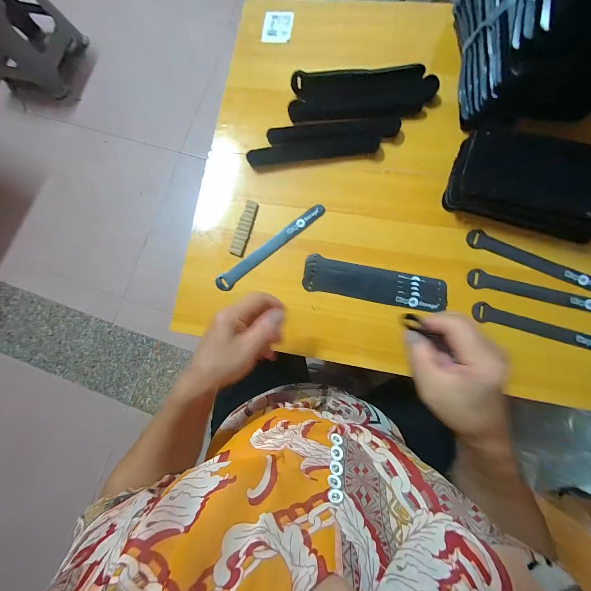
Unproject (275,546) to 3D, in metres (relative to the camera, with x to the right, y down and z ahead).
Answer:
(-0.013, 0.162, 0.162)

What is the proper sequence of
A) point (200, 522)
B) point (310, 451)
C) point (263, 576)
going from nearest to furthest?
point (263, 576)
point (200, 522)
point (310, 451)

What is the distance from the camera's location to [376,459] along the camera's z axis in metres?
0.23

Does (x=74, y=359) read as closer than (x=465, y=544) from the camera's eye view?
No

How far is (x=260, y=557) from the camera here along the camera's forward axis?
156mm

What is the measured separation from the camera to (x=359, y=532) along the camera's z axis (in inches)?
6.96

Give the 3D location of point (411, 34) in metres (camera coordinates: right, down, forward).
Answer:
(0.195, -0.437, 0.420)

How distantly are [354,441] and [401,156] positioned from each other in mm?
393

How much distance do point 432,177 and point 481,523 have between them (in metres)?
0.39

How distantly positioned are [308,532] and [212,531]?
0.211 feet

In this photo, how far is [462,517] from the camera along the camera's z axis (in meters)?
0.20

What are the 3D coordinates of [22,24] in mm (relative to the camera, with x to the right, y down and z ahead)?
(-1233, -1223, 1131)

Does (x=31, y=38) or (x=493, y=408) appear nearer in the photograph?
(x=493, y=408)

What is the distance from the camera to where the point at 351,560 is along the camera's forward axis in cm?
15.8

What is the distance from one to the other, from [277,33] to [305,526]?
66.3 cm

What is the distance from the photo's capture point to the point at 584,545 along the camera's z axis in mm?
489

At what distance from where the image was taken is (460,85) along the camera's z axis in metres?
0.37

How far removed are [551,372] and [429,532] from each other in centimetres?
37.4

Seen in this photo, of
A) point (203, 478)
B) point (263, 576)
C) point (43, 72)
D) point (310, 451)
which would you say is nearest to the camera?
point (263, 576)

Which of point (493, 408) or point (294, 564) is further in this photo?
point (493, 408)

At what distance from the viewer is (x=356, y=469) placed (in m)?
0.22

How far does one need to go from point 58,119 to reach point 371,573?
1.96 meters

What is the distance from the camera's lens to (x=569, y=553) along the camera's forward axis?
0.52 metres
